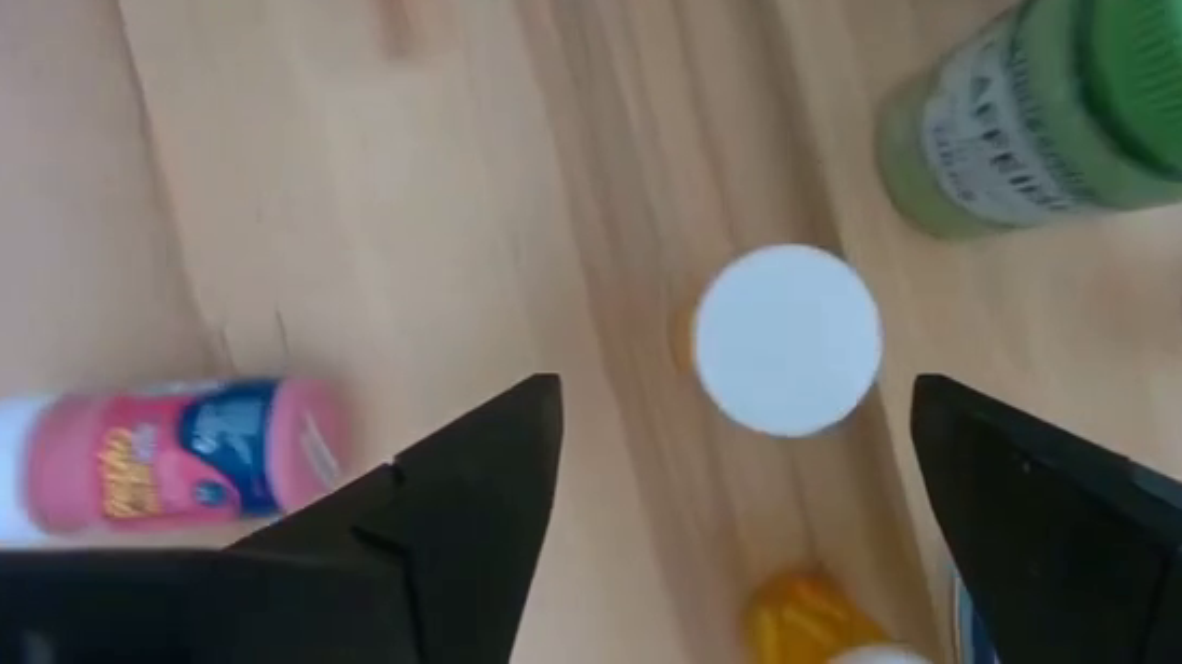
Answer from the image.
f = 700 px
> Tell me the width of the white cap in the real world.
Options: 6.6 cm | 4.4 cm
4.4 cm
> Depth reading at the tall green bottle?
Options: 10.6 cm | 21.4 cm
10.6 cm
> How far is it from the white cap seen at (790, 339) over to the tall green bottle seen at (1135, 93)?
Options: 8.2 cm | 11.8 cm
8.2 cm
